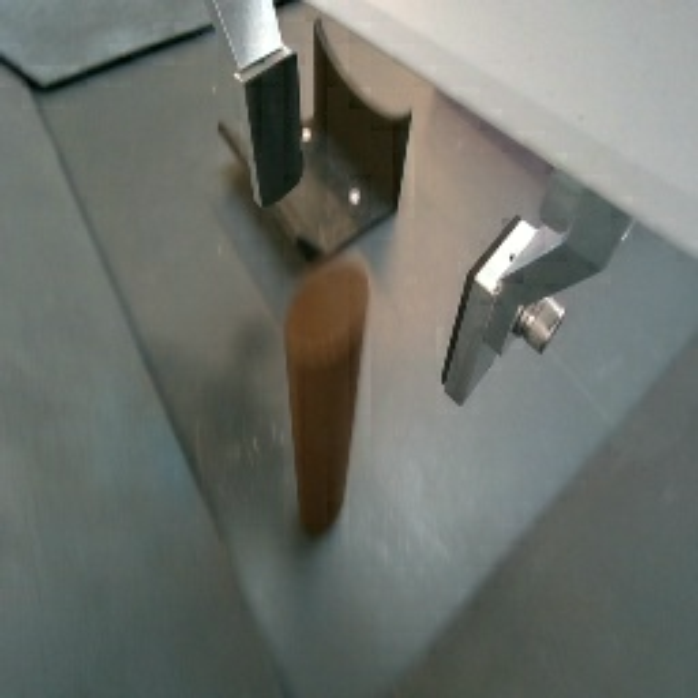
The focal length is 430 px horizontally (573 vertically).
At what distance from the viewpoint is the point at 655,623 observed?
18.0 centimetres

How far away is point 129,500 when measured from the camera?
218 millimetres

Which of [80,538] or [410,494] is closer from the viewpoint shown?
[80,538]

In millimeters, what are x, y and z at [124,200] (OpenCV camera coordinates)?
(-188, -97, 366)

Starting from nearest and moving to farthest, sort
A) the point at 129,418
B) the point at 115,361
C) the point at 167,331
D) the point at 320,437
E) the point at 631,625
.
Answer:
the point at 320,437 → the point at 631,625 → the point at 129,418 → the point at 115,361 → the point at 167,331

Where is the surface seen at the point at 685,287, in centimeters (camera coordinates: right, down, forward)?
(28.8, -3.8, 35.2)

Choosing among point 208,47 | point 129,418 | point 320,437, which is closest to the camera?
point 320,437

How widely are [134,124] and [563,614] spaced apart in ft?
1.48

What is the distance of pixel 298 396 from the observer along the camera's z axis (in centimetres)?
14.4

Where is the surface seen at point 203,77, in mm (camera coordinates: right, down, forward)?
(-146, -215, 447)

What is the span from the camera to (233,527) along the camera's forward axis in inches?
10.02

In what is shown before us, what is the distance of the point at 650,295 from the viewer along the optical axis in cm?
34.7

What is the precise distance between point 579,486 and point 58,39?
545 mm

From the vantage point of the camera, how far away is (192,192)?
0.37 m

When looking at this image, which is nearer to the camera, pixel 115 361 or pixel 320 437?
pixel 320 437

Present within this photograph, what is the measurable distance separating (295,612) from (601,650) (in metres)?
0.15

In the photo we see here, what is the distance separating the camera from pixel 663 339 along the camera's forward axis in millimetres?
328

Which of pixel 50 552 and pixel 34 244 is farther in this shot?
pixel 34 244

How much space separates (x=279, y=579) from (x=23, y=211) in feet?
0.86

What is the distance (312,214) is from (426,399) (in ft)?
0.50

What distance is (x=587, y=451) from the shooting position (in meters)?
0.28

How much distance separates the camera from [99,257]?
0.32 meters

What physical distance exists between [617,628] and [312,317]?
0.569ft
